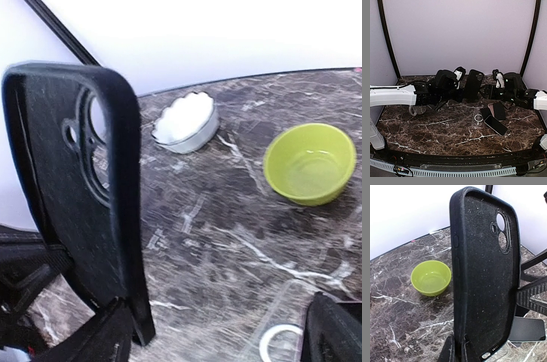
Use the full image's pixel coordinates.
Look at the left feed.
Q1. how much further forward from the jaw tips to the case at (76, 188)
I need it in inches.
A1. approximately 0.7in

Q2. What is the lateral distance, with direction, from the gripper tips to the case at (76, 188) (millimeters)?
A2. left by 56mm

